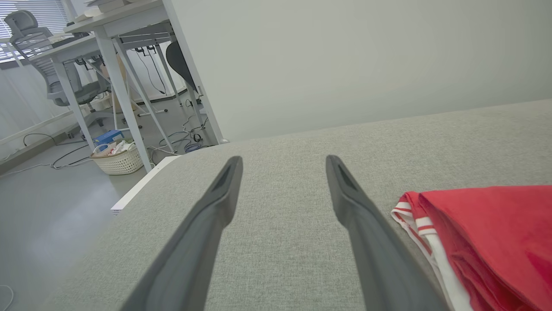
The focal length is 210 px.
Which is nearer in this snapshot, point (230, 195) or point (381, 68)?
point (230, 195)

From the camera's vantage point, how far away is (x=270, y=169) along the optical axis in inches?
14.17

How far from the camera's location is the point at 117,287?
0.776 feet

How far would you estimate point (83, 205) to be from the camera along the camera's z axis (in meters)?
1.19

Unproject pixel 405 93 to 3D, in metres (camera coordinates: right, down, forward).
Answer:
(0.378, -0.160, 0.609)

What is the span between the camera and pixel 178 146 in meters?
1.55

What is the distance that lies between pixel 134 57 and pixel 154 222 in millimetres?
2603

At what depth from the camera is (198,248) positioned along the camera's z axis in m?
0.06

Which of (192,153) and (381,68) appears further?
(381,68)

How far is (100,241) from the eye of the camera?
317 millimetres

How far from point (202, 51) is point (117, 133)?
1.27 meters

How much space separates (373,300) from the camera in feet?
0.18

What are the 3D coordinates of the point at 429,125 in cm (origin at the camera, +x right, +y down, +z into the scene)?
(28.6, -4.1, 38.6)

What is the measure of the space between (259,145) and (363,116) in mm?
390

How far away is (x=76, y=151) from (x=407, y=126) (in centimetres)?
285.6

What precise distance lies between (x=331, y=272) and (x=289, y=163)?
190 millimetres

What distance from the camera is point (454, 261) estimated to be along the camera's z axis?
0.527 ft

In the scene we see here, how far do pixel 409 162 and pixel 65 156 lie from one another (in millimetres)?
2903

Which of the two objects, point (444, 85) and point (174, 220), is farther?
point (444, 85)

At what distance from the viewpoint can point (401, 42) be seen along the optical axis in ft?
1.79

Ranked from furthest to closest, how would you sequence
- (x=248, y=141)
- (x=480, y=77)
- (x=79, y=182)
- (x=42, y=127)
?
(x=42, y=127) → (x=79, y=182) → (x=480, y=77) → (x=248, y=141)

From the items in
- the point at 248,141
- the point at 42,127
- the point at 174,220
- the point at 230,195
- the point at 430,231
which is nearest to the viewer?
the point at 230,195

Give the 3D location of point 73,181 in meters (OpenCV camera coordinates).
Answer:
(-1.515, 0.255, 1.506)
